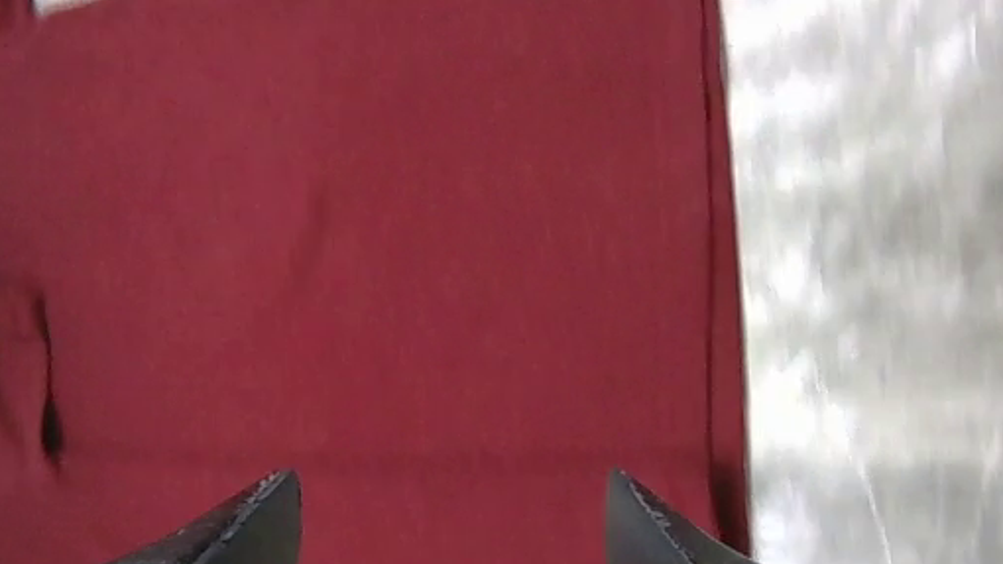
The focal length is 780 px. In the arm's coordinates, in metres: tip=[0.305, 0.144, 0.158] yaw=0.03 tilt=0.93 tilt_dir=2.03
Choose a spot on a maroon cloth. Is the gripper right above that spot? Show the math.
Maroon cloth: pixel (356, 209)
Where the gripper would land: (664, 428)
Gap right in the image ~ -0.132 m
Gap up in the image ~ 0.088 m
Image right, in the arm's axes = (cos(yaw), sin(yaw)) = (cos(0.03), sin(0.03)) = (1.000, 0.030)
Image up, in the arm's axes = (-sin(yaw), cos(yaw)) = (-0.030, 1.000)
Move = gap right * image right + gap up * image up = -0.132 * (1.000, 0.030) + 0.088 * (-0.030, 1.000) = (-0.135, 0.084) m
New position = tip + move = (0.305, 0.144) + (-0.135, 0.084) = (0.170, 0.228) m
Distance to move = sqrt((-0.135)**2 + 0.084**2) = 0.159 m
Lined up (within 0.02 m)? 0.159 >= 0.02, so no
